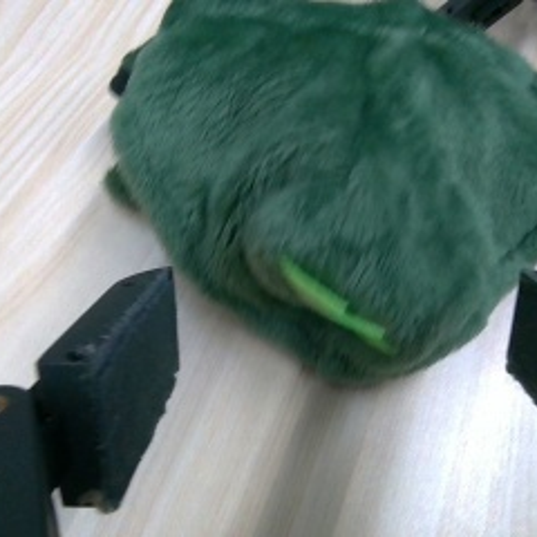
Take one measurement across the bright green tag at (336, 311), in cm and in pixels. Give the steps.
Physical span ~ 3.7 cm
Endpoints: (281, 270), (391, 351)
Span in the image = sqrt((391 - 281)**2 + (351 - 270)**2) = 137 px
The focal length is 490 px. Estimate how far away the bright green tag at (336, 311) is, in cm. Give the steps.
Depth = focal length * physical span / span in the image = 490 * 3.7 / 137 = 13.2 cm
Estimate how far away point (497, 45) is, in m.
0.15
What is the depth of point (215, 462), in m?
0.15
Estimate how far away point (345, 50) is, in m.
0.14
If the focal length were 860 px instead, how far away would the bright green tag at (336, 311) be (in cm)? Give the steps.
Depth = focal length * physical span / span in the image = 860 * 3.7 / 137 = 23.2 cm
